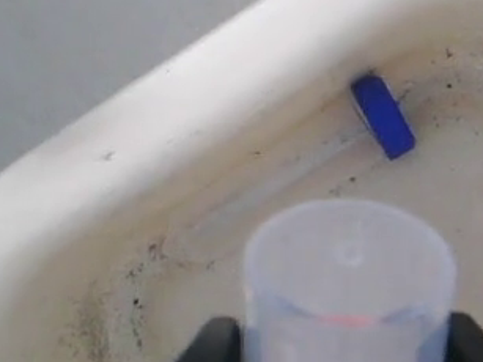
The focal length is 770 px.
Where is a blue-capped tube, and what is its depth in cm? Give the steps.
Pixel: (378, 117)
Endpoints: (360, 76), (405, 154)
Apparent span = √((405 - 360)² + (154 - 76)²) = 90 px
Real span ≈ 3.7 cm
Depth = focal length × real span / apparent span = 770 × 3.7 / 90 = 31.7 cm
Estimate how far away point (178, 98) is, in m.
0.22
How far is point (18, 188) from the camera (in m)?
0.21
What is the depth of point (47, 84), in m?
0.35
